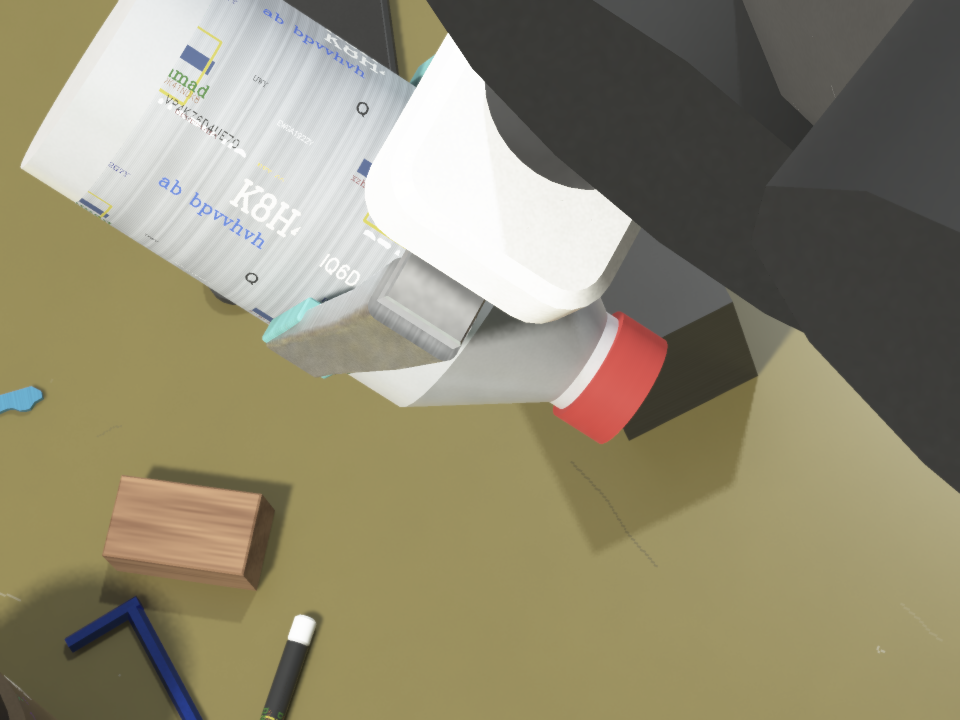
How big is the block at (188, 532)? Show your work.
Real size ~ 5.2 cm
Opposite edges: (110, 521), (266, 543)
Apparent size = sqrt((266 - 110)**2 + (543 - 521)**2) = 158 px
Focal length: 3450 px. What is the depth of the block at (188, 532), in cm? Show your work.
Distance = focal length * real size / apparent size = 3450 * 5.2 / 158 = 113.5 cm
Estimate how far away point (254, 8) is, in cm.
79.8
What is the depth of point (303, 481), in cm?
114.7
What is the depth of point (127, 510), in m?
1.135
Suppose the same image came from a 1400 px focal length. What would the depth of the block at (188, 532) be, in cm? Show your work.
Distance = focal length * real size / apparent size = 1400 * 5.2 / 158 = 46.1 cm
